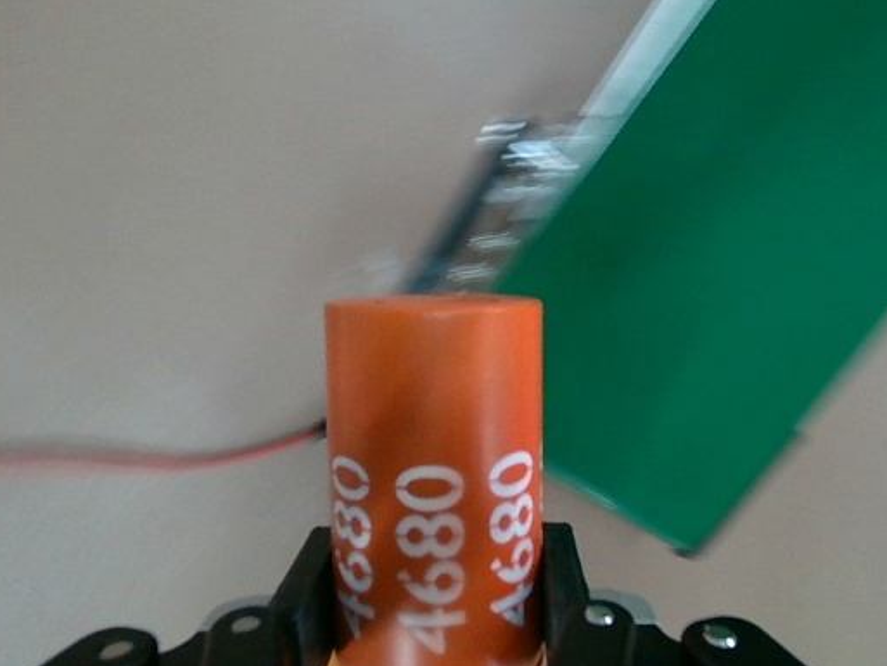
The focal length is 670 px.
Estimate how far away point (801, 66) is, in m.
0.245
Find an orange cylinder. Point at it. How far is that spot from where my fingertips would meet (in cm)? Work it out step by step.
Where the fingertips would meet: at (442, 560), depth ~ 16.4 cm
Orange cylinder: at (434, 376), depth ~ 12.1 cm
Forward = object depth - fingertip depth = 12.1 - 16.4 = -4.3 cm
Right of the fingertips ~ 0.1 cm
Down from the fingertips ~ -5.0 cm
Total distance = sqrt(forward**2 + right**2 + down**2) = sqrt((-4.3)**2 + 0.1**2 + (-5.0)**2) = 6.6 cm
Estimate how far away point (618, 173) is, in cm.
25.2
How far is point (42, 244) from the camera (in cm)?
30.7
